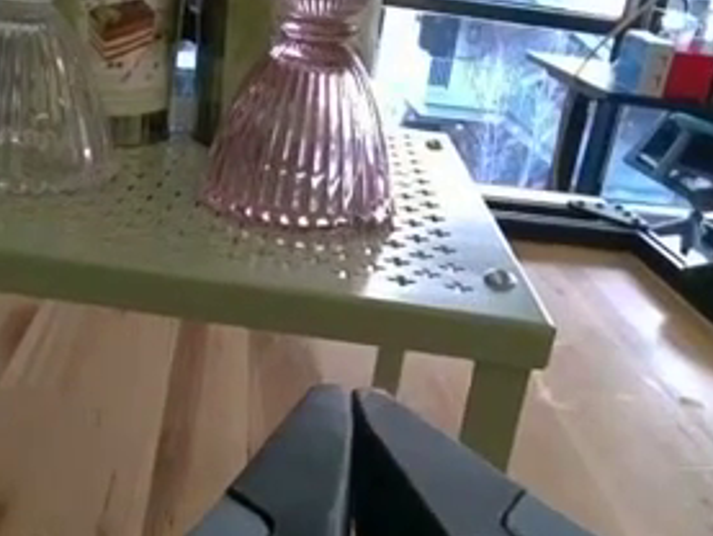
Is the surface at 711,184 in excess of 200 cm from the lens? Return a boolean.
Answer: True
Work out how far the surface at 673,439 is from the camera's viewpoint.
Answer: It's roughly 48.5 cm from the lens.
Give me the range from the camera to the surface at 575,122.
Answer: Looks like 274.4 cm.
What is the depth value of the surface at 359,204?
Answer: Roughly 25.1 cm.
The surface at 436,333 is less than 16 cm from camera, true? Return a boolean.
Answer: False
